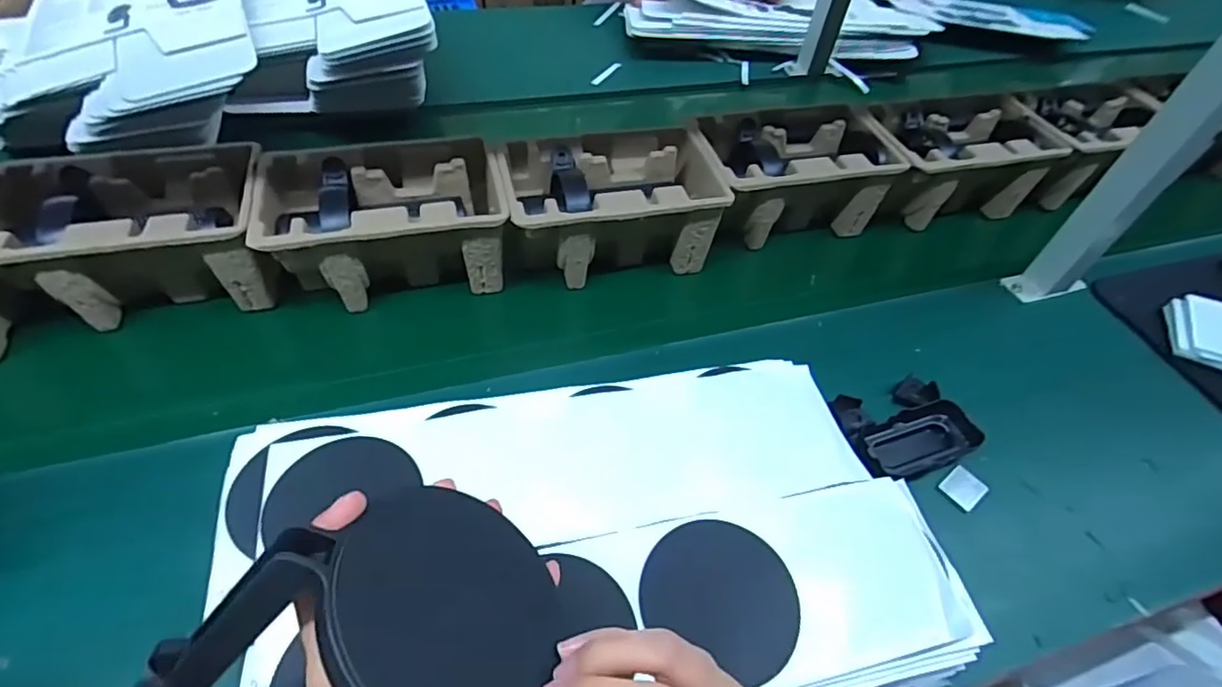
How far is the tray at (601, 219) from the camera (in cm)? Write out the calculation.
Edge pixels: (510, 219), (734, 198)
Real size: about 24.8 cm
Size in the image = sqrt((734 - 510)^2 + (219 - 198)^2) = 225 px
Focal length: about 590 px
Distance = focal length * real size / size in the image = 590 * 24.8 / 225 = 65.0 cm
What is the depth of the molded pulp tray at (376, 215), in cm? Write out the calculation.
Edge pixels: (246, 238), (508, 216)
Real size: about 26.9 cm
Size in the image = sqrt((508 - 246)^2 + (238 - 216)^2) = 263 px
Distance = focal length * real size / size in the image = 590 * 26.9 / 263 = 60.3 cm
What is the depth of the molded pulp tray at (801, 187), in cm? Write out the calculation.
Edge pixels: (728, 183), (909, 163)
Real size: about 22.0 cm
Size in the image = sqrt((909 - 728)^2 + (183 - 163)^2) = 182 px
Distance = focal length * real size / size in the image = 590 * 22.0 / 182 = 71.3 cm
